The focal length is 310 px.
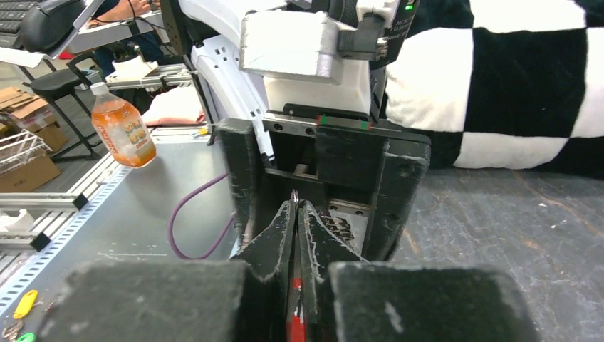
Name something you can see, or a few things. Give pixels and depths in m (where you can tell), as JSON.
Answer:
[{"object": "orange bottle", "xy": [124, 128], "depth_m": 0.677}, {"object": "thin ring", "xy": [293, 199]}]

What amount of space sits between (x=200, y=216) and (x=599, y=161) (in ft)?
2.269

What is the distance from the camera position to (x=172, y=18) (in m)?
0.410

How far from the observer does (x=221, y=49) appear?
1.451 feet

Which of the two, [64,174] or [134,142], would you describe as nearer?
[134,142]

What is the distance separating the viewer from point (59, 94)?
6.588 ft

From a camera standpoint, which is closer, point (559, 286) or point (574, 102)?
point (559, 286)

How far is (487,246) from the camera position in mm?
461

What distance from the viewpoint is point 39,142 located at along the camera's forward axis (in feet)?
7.279

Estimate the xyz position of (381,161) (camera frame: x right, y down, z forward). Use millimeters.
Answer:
(41, -5, 156)

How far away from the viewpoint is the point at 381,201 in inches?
6.50

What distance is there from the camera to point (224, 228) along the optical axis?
1.837ft

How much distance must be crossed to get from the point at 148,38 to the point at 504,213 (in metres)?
1.401

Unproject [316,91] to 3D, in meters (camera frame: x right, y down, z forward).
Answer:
(0.009, -0.043, 0.166)

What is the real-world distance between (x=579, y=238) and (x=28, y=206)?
102.8 cm

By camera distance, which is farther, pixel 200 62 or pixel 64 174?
pixel 64 174

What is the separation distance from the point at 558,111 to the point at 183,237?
2.082ft

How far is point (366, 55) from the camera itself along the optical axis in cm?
13.4
